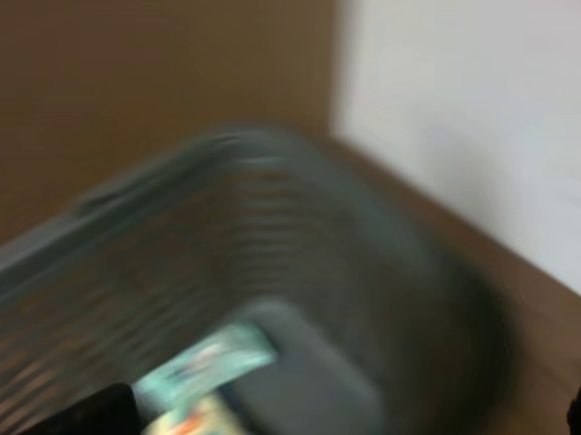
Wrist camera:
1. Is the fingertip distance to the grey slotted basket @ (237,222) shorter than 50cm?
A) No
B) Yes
B) Yes
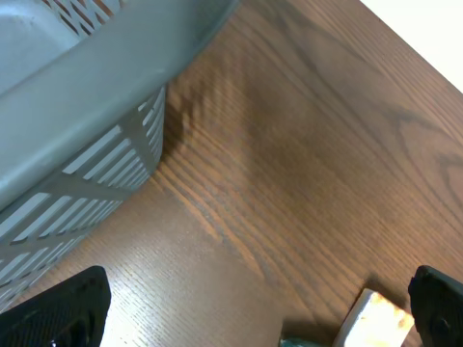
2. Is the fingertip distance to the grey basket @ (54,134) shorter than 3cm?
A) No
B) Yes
A) No
